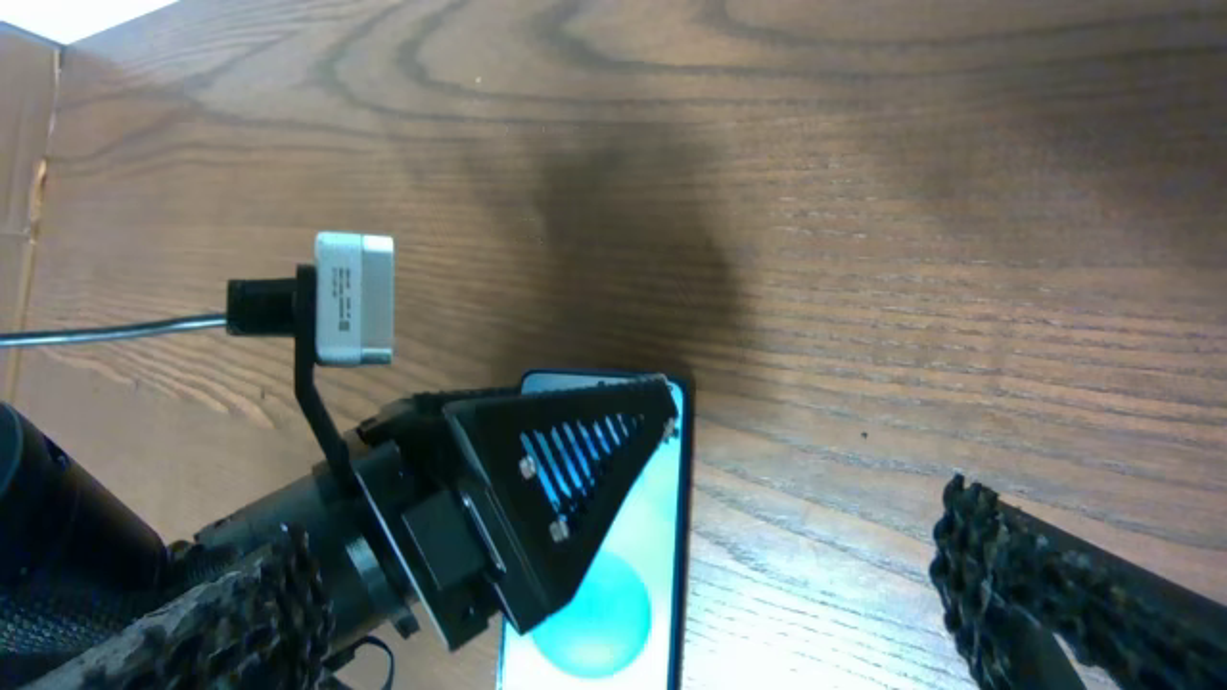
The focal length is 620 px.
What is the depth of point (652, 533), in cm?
26.4
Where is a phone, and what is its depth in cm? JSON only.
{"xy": [606, 643], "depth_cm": 27.2}
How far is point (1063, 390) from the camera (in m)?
0.202
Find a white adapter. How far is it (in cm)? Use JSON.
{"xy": [355, 257], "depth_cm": 19.8}
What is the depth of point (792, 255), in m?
0.251
